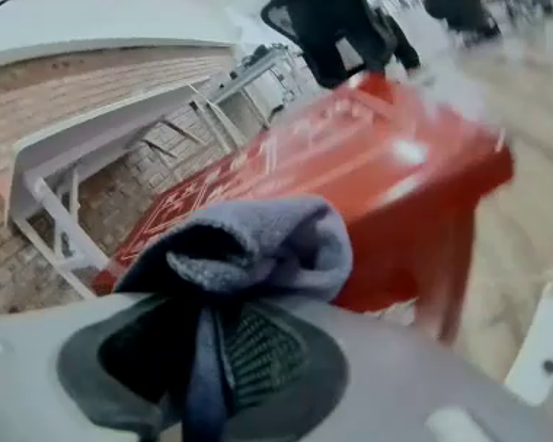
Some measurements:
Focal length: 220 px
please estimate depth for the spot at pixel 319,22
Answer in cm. 90.4 cm
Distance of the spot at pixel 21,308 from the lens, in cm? 42.5 cm
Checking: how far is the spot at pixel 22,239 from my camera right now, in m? 0.461 m
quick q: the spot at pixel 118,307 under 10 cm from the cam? Yes
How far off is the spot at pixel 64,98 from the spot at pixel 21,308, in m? 0.992 m
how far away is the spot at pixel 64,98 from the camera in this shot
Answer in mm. 630 mm
